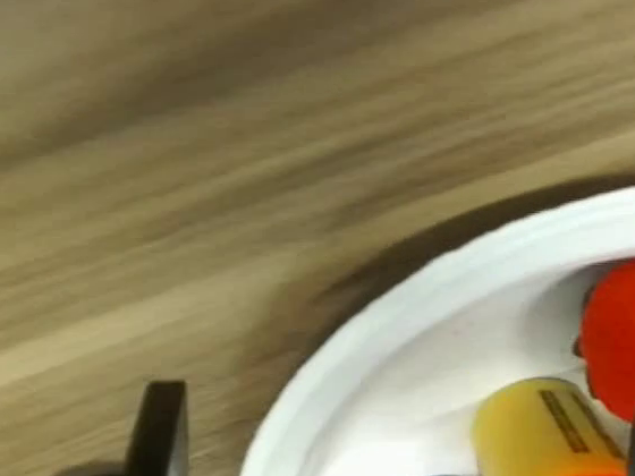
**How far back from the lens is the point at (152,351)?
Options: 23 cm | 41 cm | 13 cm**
23 cm

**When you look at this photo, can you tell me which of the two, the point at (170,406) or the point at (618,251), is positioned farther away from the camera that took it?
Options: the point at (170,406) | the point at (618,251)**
the point at (618,251)

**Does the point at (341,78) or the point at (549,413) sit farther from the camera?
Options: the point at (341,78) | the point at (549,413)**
the point at (549,413)

